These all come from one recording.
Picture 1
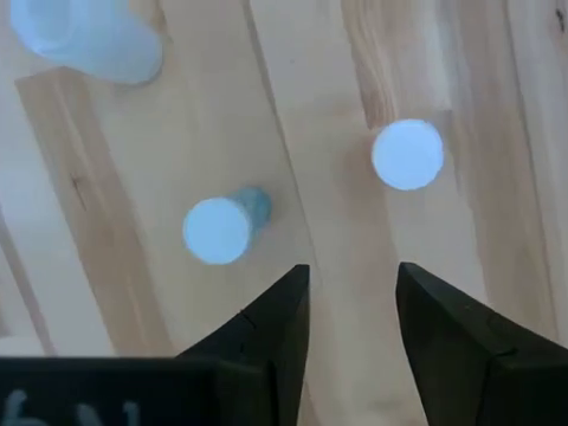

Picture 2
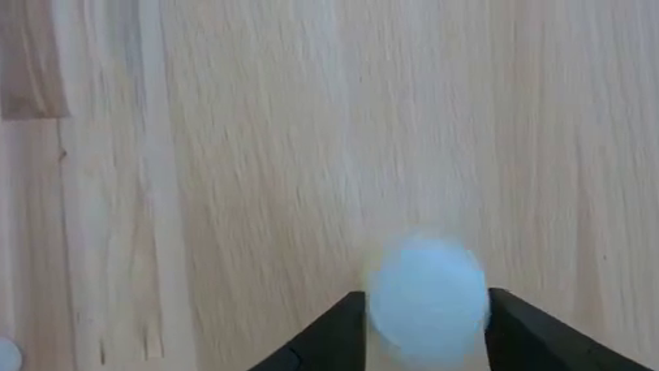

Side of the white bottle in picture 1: left.
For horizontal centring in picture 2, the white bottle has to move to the left.
